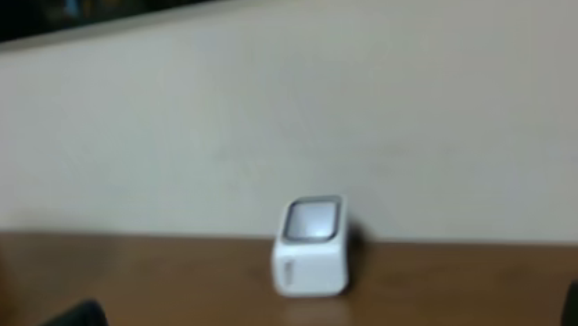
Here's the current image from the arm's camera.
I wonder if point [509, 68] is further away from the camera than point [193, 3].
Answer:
no
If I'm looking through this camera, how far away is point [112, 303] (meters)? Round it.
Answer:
around 0.62 metres
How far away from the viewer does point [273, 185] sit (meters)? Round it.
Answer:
around 0.70 metres
